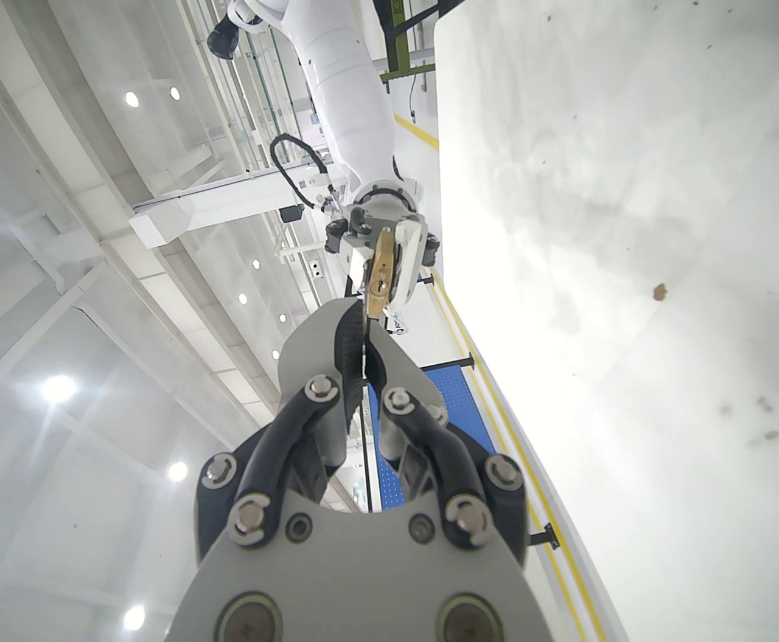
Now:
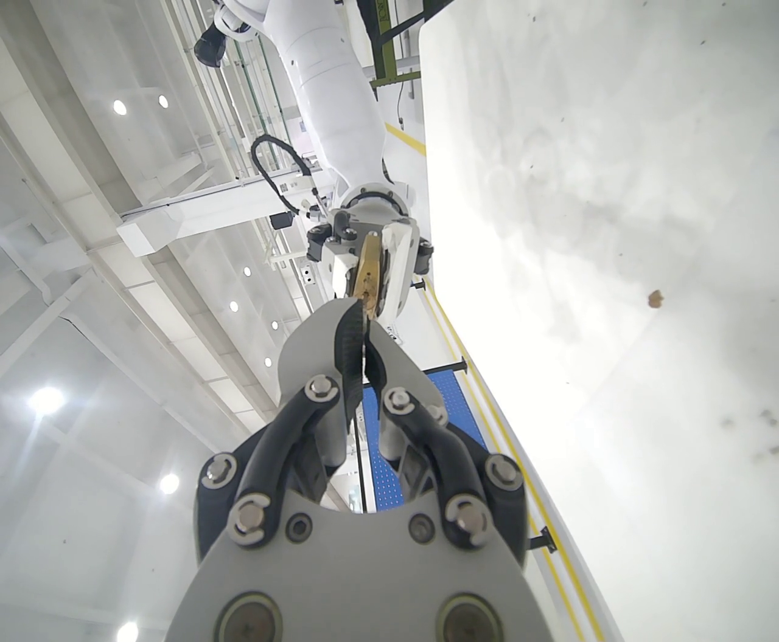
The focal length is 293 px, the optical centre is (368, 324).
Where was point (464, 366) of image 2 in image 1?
[471, 362]
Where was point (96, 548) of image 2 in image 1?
[106, 532]
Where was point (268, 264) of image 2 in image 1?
[277, 257]
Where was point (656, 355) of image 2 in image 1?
[654, 346]
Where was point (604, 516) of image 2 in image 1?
[602, 503]
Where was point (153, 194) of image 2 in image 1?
[164, 186]
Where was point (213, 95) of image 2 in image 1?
[224, 87]
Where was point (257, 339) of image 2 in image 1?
[265, 332]
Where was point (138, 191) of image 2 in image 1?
[150, 183]
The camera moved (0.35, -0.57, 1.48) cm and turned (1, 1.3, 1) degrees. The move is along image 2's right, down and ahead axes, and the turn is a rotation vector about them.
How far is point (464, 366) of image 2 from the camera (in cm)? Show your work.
In image 1: (471, 362)
Lens distortion: small
Corrected for the turn = (471, 362) rotated by (-1, -1.3, -1) degrees = (465, 365)
Disparity in x = 465 - 464 = 1 px, too small to triangulate
Depth by eye ≈ 267.0 cm
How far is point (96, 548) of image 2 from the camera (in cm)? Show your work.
In image 1: (106, 532)
Lens distortion: too large to triangulate
Depth by eye ≈ 244.9 cm
